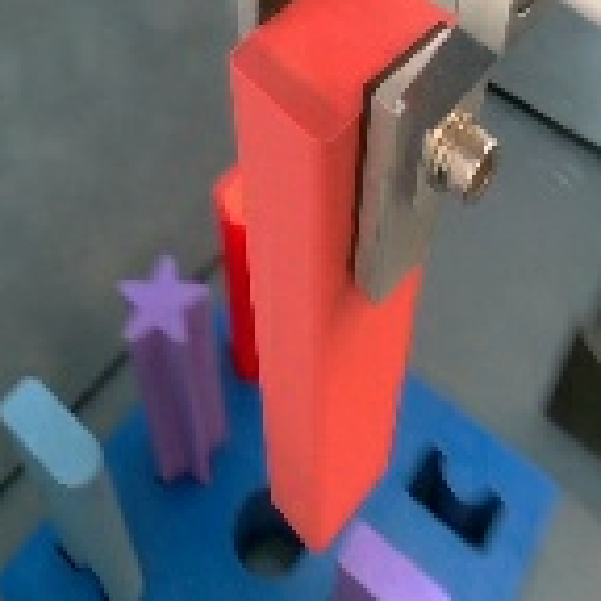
Work out whether pixel (206, 356) or pixel (427, 381) is the more distant one.
Answer:
pixel (427, 381)
Is the camera closer to pixel (248, 381) than to pixel (319, 323)? Answer yes or no.
Answer:
no
Which one is closer up, pixel (139, 377) or pixel (515, 52)?
Answer:
pixel (139, 377)
